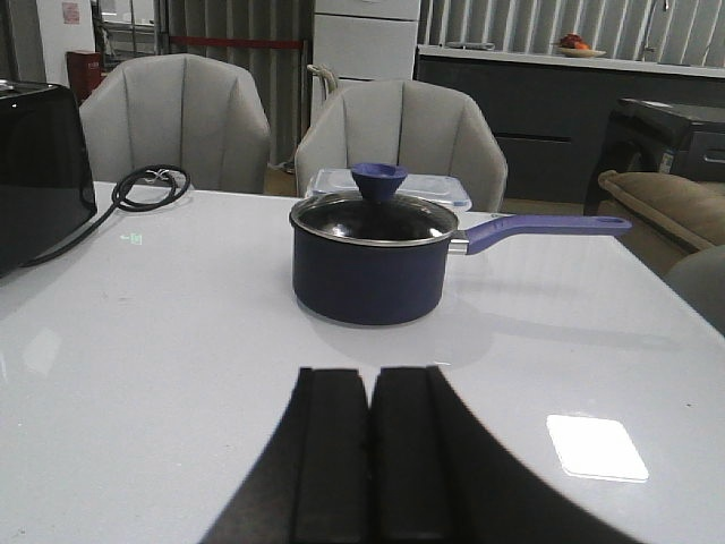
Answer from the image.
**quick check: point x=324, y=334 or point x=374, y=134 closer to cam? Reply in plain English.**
The closer one is point x=324, y=334.

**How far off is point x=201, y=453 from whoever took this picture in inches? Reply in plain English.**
I'd estimate 14.6 inches.

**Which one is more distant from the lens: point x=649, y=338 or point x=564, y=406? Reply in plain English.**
The farther one is point x=649, y=338.

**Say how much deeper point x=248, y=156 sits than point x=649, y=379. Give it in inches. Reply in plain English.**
The gap is 38.5 inches.

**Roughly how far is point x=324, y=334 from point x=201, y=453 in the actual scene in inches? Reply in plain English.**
They're about 7.1 inches apart.

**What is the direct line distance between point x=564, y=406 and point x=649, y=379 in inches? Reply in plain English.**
Looks like 4.1 inches.

